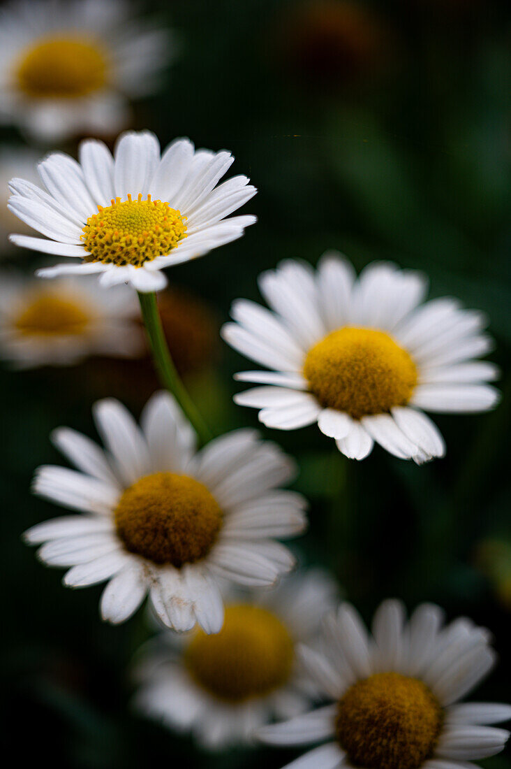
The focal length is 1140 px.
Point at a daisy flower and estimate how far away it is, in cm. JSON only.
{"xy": [167, 514], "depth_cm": 16.0}
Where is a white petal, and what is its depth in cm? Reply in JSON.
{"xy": [66, 528], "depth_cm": 15.8}
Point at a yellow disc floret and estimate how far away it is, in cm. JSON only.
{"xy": [359, 372], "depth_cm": 16.2}
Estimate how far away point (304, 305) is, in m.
0.175
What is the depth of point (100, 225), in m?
0.154
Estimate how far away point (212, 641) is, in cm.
19.3
